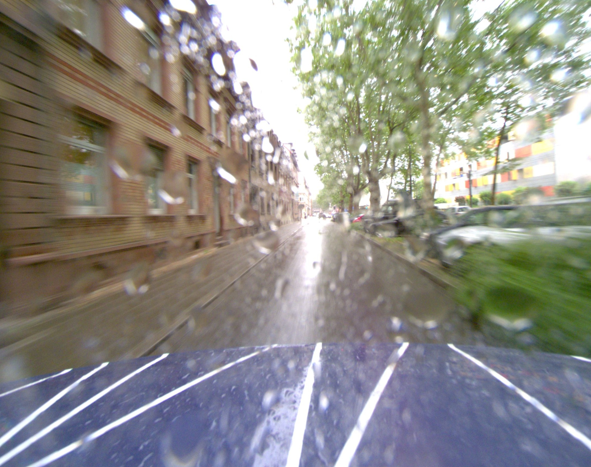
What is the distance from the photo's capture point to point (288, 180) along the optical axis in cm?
3779

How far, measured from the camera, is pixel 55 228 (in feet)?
15.4

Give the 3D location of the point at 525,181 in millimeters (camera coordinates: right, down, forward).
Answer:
(30394, -6726, 30554)

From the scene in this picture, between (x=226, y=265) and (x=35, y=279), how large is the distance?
441cm

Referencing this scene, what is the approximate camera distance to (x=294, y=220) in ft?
146

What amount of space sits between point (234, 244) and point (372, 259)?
24.7 feet

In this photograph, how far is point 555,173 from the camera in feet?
86.0

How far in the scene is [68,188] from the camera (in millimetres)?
5371

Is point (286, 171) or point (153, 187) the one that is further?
point (286, 171)

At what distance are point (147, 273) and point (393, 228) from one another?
10465mm

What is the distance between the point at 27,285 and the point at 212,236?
22.4 feet

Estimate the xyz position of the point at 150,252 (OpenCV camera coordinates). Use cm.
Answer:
(-377, 46, 720)

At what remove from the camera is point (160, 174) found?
7937mm

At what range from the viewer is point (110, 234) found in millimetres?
5905

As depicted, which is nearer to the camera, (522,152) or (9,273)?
(9,273)

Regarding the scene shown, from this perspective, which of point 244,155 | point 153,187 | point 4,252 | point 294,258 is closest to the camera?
point 4,252

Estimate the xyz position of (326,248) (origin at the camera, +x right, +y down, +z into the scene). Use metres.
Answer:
(1.40, 0.66, 11.21)

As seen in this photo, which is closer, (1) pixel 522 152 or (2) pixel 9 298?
(2) pixel 9 298

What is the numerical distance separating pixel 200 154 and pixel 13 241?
269 inches

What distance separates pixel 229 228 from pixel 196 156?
4.29m

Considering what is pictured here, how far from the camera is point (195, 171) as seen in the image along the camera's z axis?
9985mm

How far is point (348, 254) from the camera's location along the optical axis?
960cm

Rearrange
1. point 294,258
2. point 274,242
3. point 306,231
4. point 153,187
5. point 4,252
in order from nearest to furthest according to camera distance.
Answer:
point 4,252
point 153,187
point 294,258
point 274,242
point 306,231
